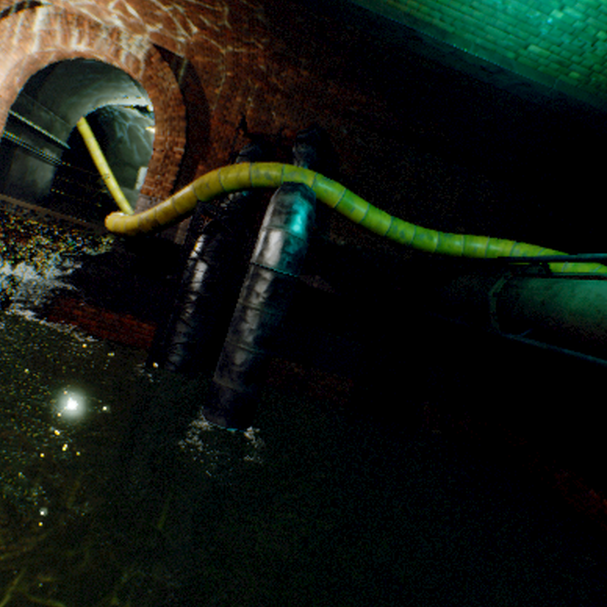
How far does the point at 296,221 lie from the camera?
6.16m

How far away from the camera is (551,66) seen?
6.32 metres

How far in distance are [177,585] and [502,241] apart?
6.84 meters

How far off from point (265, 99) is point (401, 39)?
16.1 feet

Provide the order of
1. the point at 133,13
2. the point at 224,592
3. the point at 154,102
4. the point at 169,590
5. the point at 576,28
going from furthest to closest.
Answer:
the point at 154,102
the point at 133,13
the point at 224,592
the point at 169,590
the point at 576,28

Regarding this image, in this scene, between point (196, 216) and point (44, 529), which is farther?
point (44, 529)

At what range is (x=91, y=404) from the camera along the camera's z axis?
9.01 metres

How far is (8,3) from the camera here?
1054cm

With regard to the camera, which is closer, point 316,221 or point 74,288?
point 74,288

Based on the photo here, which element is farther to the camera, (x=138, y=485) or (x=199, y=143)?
(x=199, y=143)

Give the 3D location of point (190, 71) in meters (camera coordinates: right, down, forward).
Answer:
(-2.36, -4.95, 10.86)

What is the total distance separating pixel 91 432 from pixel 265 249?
5227 mm

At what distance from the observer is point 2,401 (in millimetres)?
8905

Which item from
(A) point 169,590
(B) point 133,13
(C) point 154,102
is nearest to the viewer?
(A) point 169,590

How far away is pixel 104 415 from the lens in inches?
356

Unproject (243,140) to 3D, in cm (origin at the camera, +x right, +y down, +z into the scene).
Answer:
(-126, -357, 1105)

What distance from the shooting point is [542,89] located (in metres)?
6.62

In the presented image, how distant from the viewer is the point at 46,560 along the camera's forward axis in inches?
330

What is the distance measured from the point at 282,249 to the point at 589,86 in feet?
15.4

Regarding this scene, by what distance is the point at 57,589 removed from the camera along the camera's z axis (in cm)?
800

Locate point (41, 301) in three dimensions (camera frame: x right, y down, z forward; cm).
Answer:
(-436, -5, 883)

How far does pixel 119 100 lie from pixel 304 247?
41.7 feet

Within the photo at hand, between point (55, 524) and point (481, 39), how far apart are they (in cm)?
1003
